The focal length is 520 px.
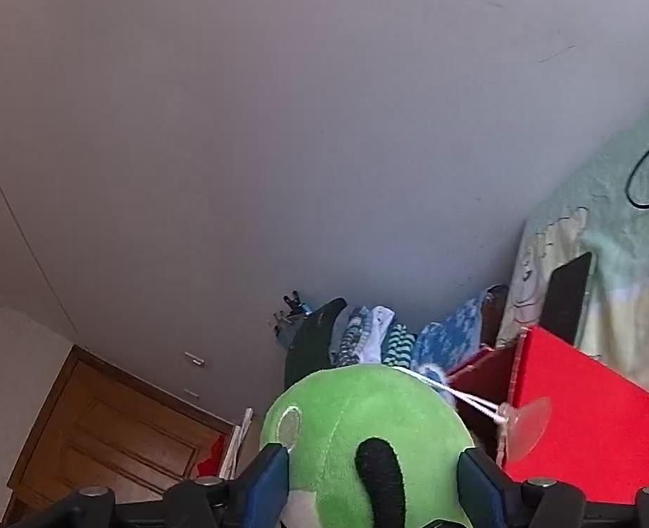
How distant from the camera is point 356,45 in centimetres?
64.2

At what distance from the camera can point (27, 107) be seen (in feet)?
3.312

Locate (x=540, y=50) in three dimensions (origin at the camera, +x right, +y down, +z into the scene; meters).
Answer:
(0.241, -0.254, 0.540)

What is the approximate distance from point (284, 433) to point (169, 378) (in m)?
2.420

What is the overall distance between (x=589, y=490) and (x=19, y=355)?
3086mm

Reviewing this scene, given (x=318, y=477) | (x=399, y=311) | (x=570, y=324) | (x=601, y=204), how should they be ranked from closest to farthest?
(x=318, y=477) < (x=570, y=324) < (x=601, y=204) < (x=399, y=311)

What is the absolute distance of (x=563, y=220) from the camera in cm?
61.8

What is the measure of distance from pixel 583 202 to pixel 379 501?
57.5 cm

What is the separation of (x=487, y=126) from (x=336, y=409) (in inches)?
24.09

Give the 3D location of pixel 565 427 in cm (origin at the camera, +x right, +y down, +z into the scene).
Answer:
(13.9, 9.3, 27.2)

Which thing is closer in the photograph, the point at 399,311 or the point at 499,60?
the point at 499,60

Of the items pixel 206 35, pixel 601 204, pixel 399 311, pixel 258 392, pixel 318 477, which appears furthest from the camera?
pixel 258 392

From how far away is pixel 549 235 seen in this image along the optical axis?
2.097 ft

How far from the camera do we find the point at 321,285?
116.2cm

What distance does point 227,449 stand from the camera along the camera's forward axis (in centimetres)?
152.4

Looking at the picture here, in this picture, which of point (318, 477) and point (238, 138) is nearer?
point (318, 477)

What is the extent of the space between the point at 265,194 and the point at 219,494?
894 mm

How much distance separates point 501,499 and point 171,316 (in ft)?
5.500

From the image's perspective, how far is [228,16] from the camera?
0.670 m

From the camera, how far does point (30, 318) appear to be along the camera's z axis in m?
2.727

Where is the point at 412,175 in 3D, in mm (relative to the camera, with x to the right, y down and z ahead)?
(131, -136, 791)

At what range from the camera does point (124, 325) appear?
197.2cm

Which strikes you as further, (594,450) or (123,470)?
(123,470)
